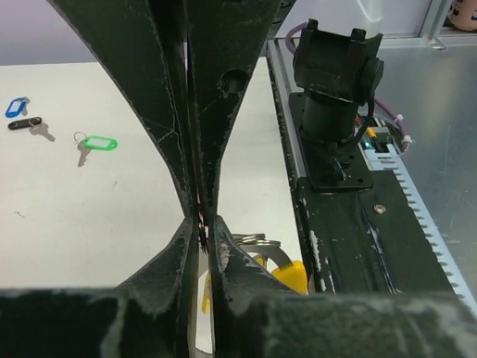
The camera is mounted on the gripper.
Query: How far is the fingertip position from the green-tagged key at column 94, row 143? No need to be exact. Tell me briefly.
Result: Around 380 mm, I'd say.
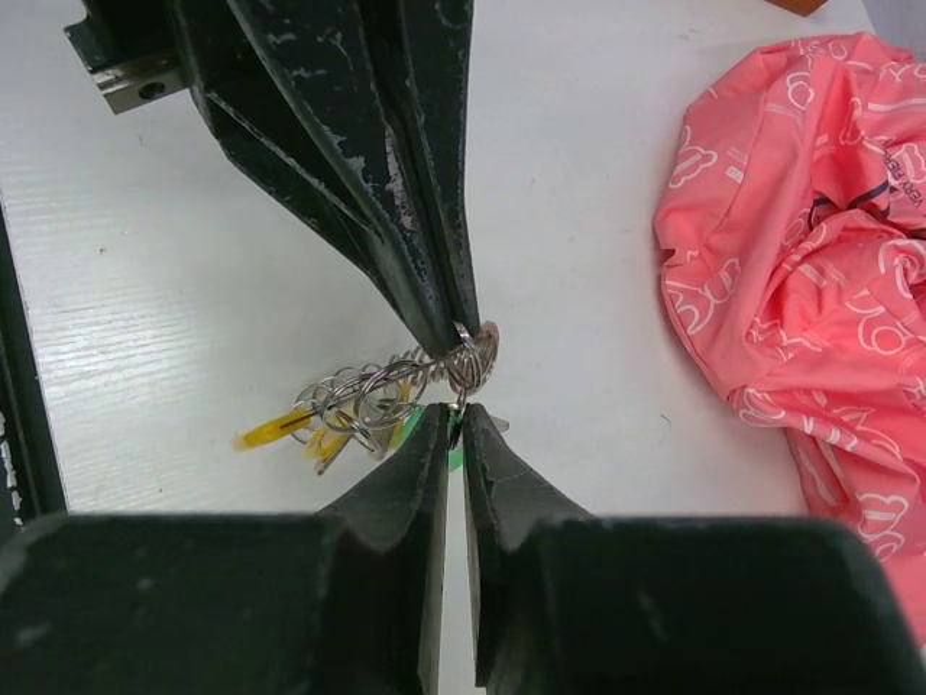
Query: How far is the fingertip position from the pink cloth at column 831, row 307? No need to be exact. Tell me briefly.
Result: Around 298 mm, I'd say.
